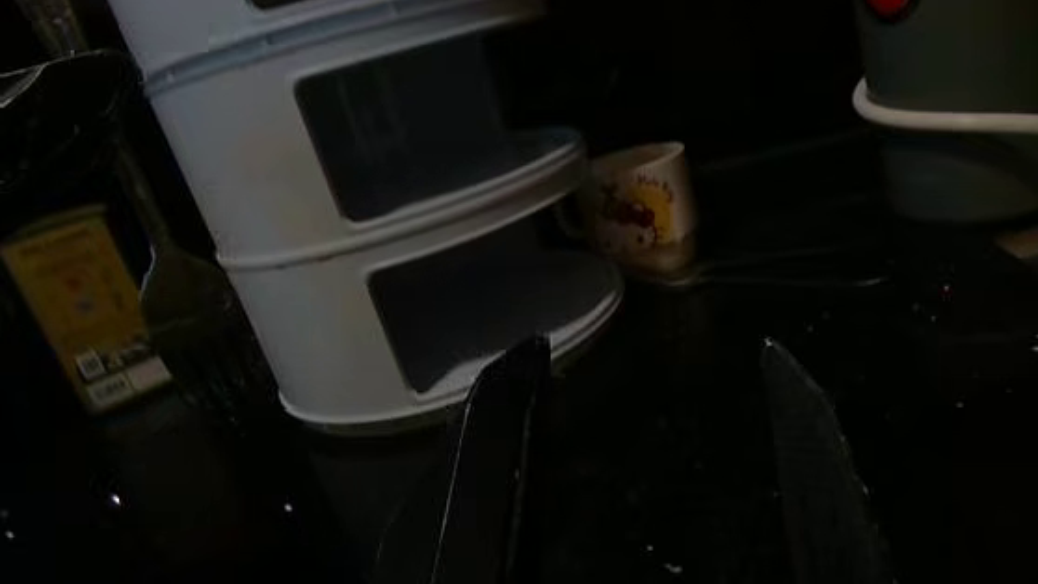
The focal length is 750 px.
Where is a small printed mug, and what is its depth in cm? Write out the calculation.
Pixel: (638, 196)
Opposite edges: (585, 221), (693, 202)
Size in the image = sqrt((693 - 585)**2 + (221 - 202)**2) = 110 px
Real size ~ 7.8 cm
Distance = focal length * real size / size in the image = 750 * 7.8 / 110 = 53.2 cm
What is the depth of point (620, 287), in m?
0.50
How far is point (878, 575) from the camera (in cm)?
7.0
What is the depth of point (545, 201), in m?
0.41
